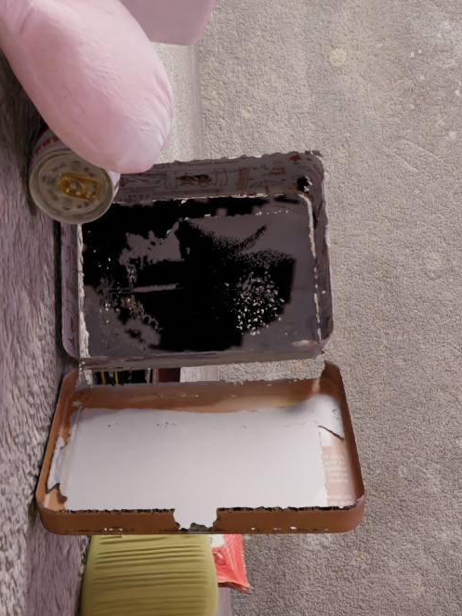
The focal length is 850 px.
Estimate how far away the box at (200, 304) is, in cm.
54.1
